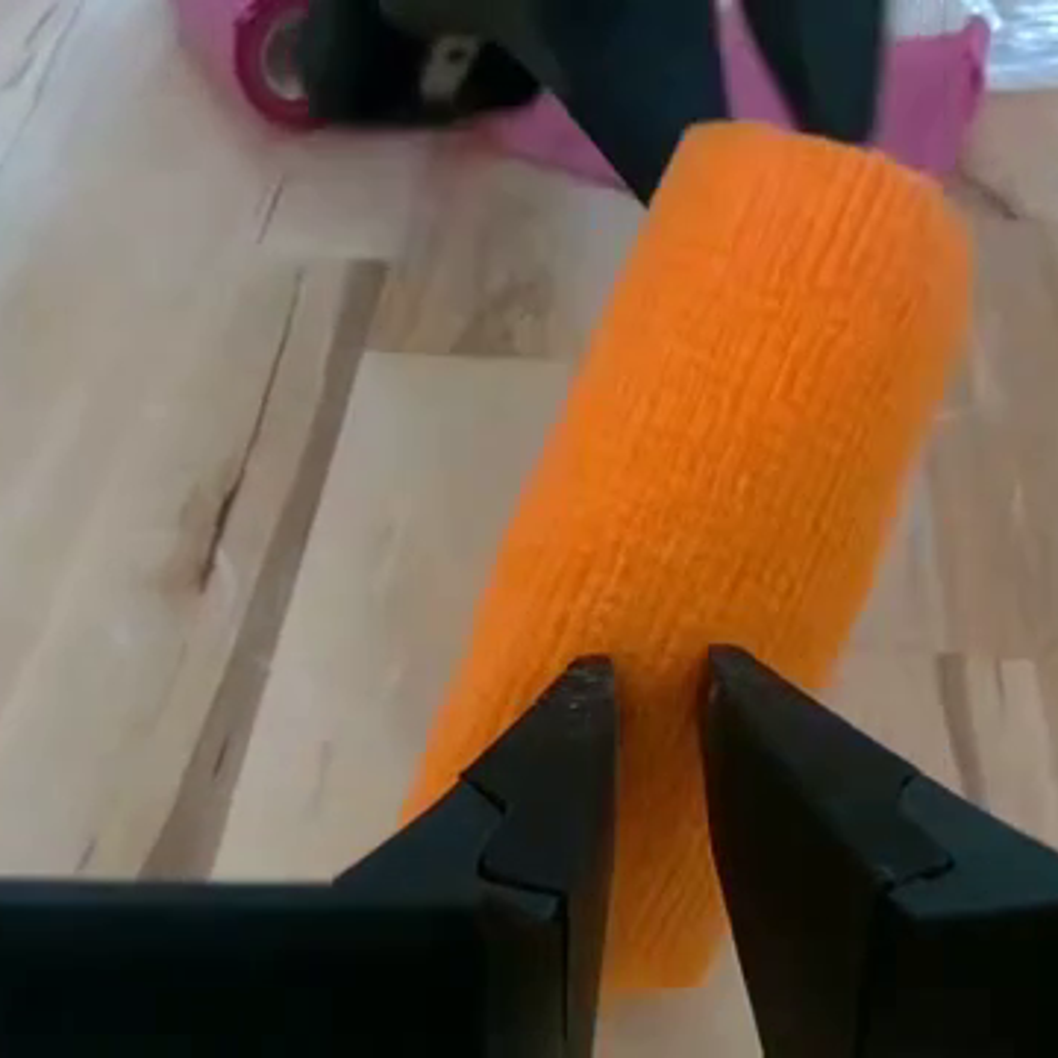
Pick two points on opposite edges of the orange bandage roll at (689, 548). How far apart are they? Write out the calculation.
Actual size ≈ 4.5 cm
Opposite edges: (531, 481), (852, 618)
Size in the image = √((852 − 531)² + (618 − 481)²) = 349 px
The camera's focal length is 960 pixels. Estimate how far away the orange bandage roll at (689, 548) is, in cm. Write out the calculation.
Distance = focal length × actual size ÷ size in the image = 960 × 4.5 ÷ 349 = 12.4 cm
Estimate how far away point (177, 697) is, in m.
0.165
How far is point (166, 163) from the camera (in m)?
0.254
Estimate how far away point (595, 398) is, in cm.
12.3
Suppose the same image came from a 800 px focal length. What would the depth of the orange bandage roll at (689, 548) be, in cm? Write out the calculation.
Distance = focal length × actual size ÷ size in the image = 800 × 4.5 ÷ 349 = 10.3 cm
